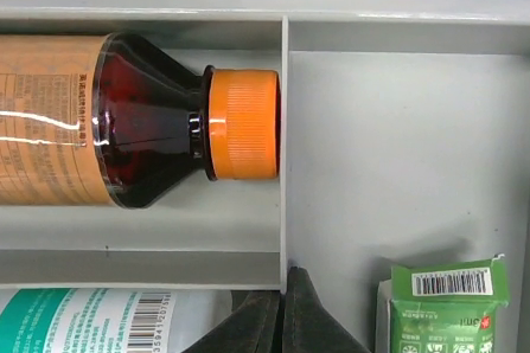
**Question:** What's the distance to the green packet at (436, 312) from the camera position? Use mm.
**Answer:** About 133 mm.

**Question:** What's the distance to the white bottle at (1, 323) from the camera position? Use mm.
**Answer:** About 115 mm.

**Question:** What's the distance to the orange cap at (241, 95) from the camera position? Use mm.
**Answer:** About 109 mm.

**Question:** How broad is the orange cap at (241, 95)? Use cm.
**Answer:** 1.6 cm or so.

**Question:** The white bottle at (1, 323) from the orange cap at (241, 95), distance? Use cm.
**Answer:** About 8.2 cm apart.

